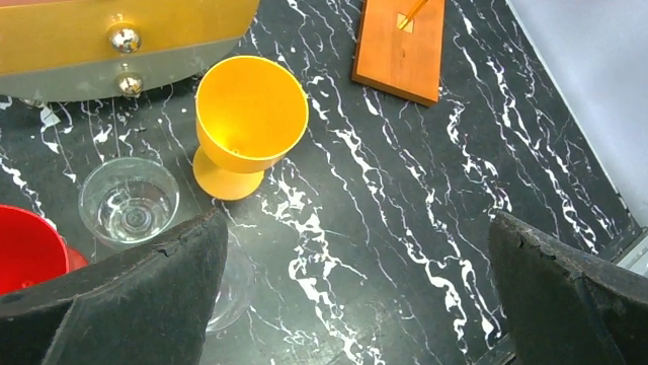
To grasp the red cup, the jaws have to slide left.
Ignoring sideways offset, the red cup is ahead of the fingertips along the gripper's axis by 61 millimeters.
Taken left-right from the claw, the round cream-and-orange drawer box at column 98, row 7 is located 181 millimeters left.
